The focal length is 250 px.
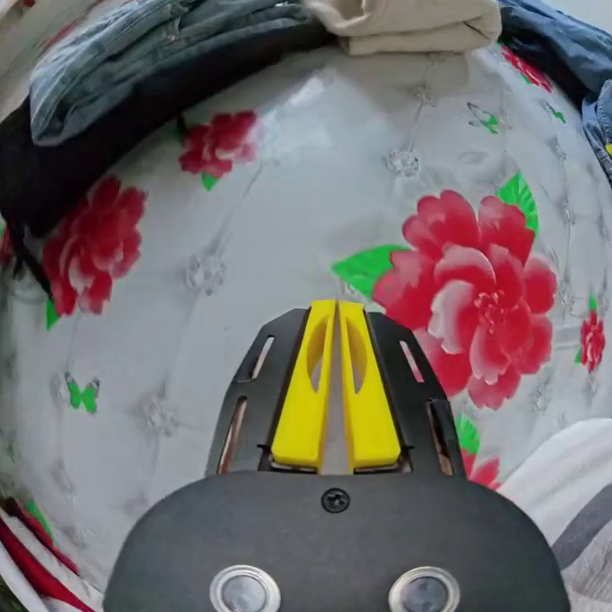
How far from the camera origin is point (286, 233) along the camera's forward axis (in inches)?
7.29

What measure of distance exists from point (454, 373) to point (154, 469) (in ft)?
0.862

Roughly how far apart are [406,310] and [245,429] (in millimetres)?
149

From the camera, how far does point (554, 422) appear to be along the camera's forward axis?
0.167 meters

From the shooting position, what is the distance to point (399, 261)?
0.601 feet

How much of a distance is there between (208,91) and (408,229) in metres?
0.234

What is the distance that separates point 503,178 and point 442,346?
0.189 meters

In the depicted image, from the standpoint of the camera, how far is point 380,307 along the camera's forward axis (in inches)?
7.01

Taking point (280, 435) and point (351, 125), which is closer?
point (280, 435)

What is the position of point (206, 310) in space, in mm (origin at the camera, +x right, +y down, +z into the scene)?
(-74, 3, 182)

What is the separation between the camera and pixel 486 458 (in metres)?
0.168

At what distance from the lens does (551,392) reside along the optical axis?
0.170 m

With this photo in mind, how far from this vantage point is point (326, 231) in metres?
0.185

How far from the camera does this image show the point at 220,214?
0.184 metres

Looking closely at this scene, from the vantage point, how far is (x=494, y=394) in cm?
17.3

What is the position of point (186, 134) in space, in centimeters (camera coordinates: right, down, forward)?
(-11.3, -15.2, 18.9)

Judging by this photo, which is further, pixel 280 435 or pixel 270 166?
pixel 270 166

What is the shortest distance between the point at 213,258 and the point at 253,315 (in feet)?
0.173

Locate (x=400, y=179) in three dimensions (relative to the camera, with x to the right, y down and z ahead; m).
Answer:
(0.077, -0.107, 0.188)

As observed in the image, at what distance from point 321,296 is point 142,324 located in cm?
14.4
